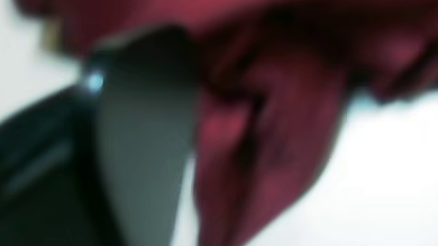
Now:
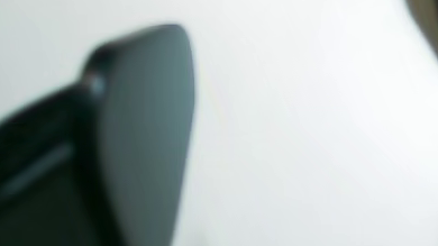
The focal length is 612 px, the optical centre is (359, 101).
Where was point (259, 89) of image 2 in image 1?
out of view
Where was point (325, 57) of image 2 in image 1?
hidden
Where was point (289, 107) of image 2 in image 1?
hidden
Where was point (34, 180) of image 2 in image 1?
on the gripper
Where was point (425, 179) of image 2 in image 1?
out of view
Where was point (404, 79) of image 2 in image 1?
hidden
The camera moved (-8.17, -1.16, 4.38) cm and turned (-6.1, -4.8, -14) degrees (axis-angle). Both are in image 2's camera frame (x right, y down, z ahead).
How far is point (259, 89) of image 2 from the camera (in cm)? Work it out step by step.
In image 1: out of view, so can't triangulate
Estimated depth ~ 18.1 cm
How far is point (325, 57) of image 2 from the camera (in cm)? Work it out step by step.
In image 1: hidden, so can't triangulate
Estimated depth ~ 18.1 cm
